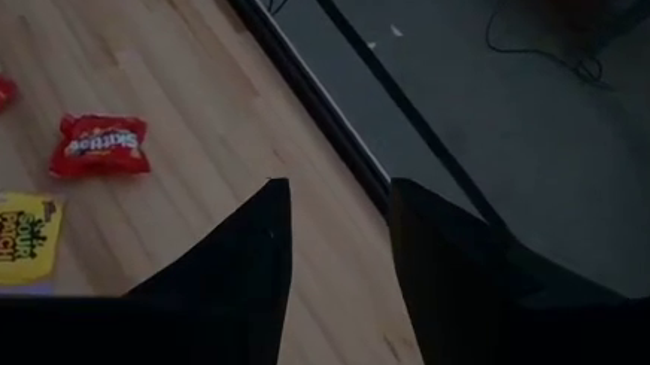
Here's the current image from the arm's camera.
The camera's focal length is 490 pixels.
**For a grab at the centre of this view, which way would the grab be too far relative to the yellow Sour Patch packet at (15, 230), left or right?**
right

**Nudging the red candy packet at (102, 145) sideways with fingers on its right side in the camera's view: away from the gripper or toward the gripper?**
away from the gripper

